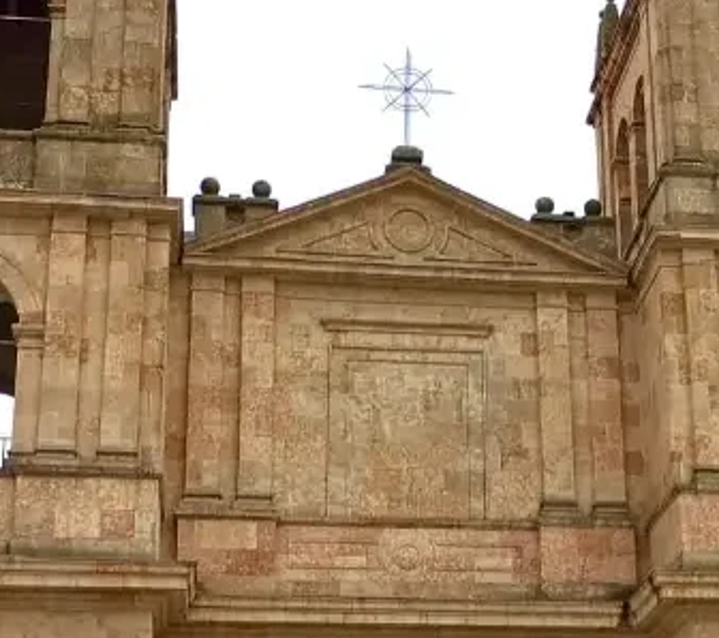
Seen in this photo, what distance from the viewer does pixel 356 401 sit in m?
23.5

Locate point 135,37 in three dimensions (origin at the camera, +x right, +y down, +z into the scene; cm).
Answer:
(-296, -373, 2441)

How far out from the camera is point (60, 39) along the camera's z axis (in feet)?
80.3

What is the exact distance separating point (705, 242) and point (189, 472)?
7273 millimetres

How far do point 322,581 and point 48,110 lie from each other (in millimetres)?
7169

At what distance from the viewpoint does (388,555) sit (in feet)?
74.0

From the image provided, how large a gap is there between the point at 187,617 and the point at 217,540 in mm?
1237

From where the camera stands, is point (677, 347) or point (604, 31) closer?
point (677, 347)

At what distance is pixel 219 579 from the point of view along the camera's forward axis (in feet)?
72.6

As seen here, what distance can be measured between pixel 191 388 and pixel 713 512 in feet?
22.4

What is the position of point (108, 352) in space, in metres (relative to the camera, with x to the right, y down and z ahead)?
(-3.07, 0.42, 22.19)

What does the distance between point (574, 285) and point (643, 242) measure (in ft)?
3.61

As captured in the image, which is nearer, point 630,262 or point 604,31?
point 630,262

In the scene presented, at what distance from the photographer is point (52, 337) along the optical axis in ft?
73.0

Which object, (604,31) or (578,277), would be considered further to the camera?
(604,31)

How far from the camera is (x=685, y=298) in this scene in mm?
22920

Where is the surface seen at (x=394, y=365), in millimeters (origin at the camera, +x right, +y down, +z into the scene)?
(470, 611, 23751)

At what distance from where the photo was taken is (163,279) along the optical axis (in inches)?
899

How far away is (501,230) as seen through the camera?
24.5 metres

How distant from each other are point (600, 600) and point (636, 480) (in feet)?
6.28

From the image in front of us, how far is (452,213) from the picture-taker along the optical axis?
2465 cm
